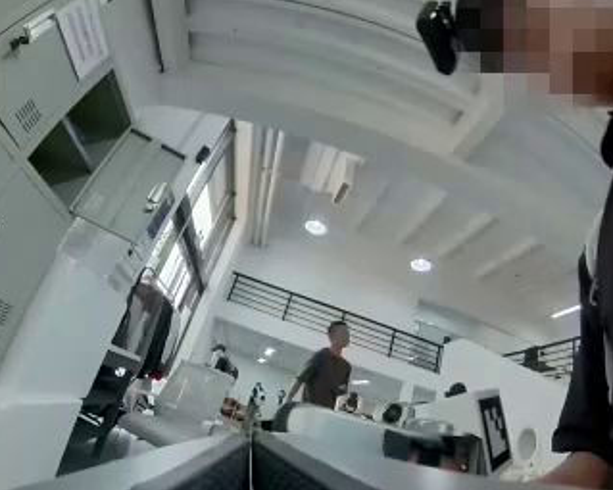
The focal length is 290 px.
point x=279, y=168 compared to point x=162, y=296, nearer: point x=162, y=296
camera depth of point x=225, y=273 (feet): 18.4
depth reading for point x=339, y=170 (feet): 16.5
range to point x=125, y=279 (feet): 6.4
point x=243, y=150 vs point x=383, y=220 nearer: point x=243, y=150
